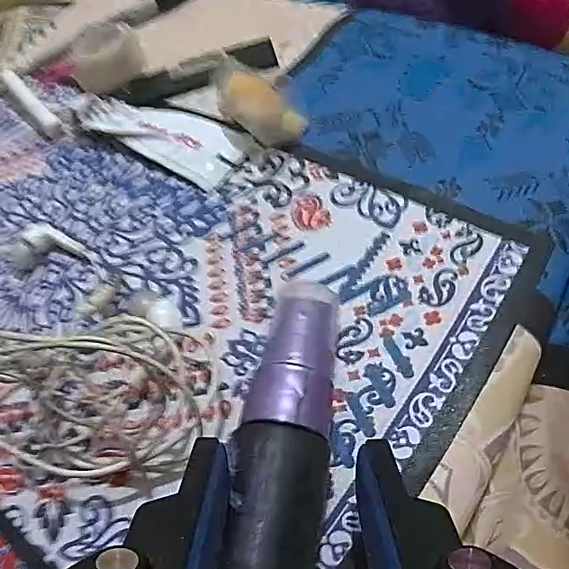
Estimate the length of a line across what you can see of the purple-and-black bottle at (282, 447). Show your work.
Real span ≈ 2.2 cm
Opposite edges: (232, 443), (329, 451)
Span in the image = √((329 − 232)² + (451 − 443)²) = 97 px
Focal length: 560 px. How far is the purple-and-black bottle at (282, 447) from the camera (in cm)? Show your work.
Distance from the camera = focal length × real span / span in the image = 560 × 2.2 / 97 = 12.7 cm
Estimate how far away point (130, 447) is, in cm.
16.0
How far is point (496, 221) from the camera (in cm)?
17.3
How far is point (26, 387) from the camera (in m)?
0.18
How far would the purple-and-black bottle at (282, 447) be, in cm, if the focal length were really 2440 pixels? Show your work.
Distance from the camera = focal length × real span / span in the image = 2440 × 2.2 / 97 = 55.3 cm
